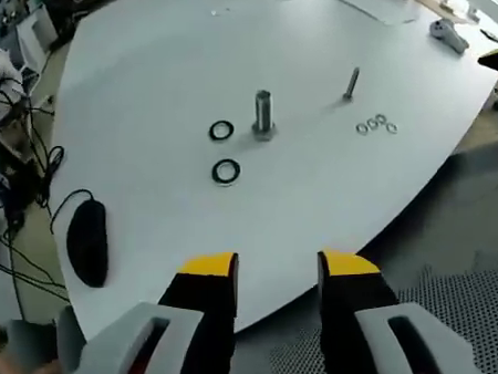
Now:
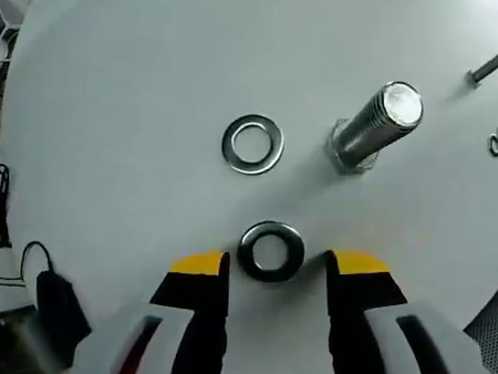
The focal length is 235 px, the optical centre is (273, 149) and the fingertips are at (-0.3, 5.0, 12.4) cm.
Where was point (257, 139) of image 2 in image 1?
[223, 129]
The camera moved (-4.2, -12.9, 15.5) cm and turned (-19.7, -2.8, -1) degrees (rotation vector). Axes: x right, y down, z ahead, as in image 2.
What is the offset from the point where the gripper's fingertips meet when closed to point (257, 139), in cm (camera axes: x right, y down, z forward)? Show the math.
Same point in image 1: (223, 129)
Lens distortion: small
Corrected for the turn = (223, 129) rotated by (19.7, 2.8, 1) degrees = (232, 41)
Shift in y = 41 − 139 = -98 px
Pixels from centre = 41 − 149 = -108 px
Depth = (focal length × move down − pixels from centre × move ahead) ÷ shift = (235 × (-12.9) − (-108) × 15.5) ÷ (-98) = (-3031.5 − (-1674)) ÷ (-98) = -1357.5 ÷ (-98) = 13.9 cm
Right of the camera = (x − centre x) × depth ÷ focal length = (257 − 273) × 13.9 ÷ 235 = -0.9 cm
Down from the camera = (y − centre y) × depth ÷ focal length = (139 − 149) × 13.9 ÷ 235 = -0.6 cm
Offset = (right, down, depth) − fingertips = (-0.9, -0.6, 13.9) − (-0.3, 5.0, 12.4) = (-0.6, -5.6, 1.5) cm
Between the fingers? no
